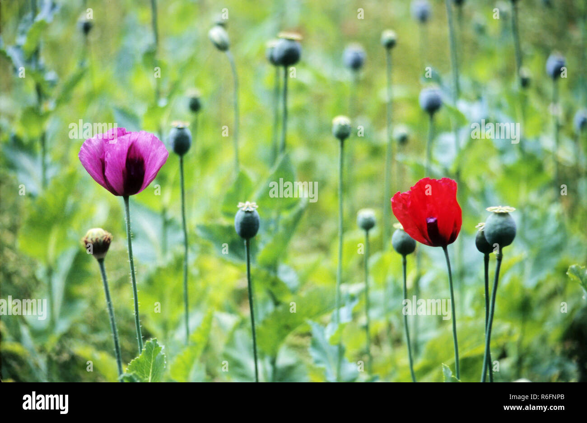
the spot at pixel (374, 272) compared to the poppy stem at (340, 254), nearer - the poppy stem at (340, 254)
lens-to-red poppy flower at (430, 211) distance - 0.868 m
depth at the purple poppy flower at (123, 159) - 0.857 m
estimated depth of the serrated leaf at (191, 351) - 1.075 m
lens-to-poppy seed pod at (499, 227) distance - 0.852 m
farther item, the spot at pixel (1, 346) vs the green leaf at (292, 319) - the spot at pixel (1, 346)
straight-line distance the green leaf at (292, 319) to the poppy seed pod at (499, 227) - 0.386 m
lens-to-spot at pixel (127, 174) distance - 0.862 m
